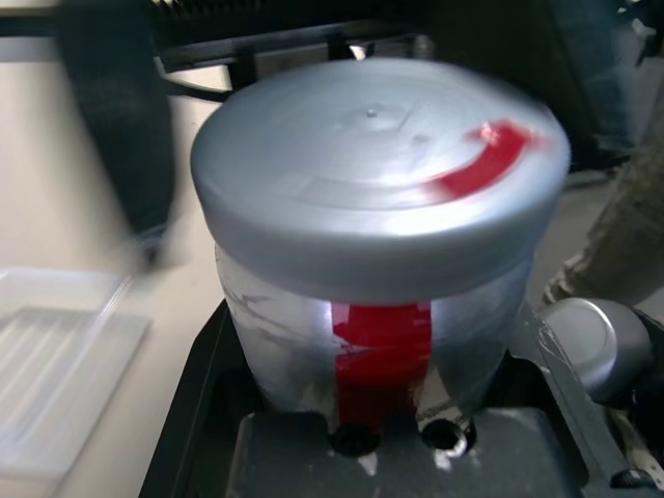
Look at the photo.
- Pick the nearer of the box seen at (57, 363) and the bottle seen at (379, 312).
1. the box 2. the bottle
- 2.
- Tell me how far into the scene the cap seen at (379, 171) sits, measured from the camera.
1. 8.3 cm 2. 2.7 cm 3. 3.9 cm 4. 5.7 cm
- 4.
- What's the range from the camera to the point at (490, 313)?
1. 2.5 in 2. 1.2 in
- 1.
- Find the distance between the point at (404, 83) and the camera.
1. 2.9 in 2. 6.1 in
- 1.
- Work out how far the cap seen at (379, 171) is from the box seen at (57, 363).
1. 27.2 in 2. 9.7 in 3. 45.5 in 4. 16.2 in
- 2.
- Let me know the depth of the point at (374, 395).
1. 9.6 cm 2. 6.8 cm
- 2.
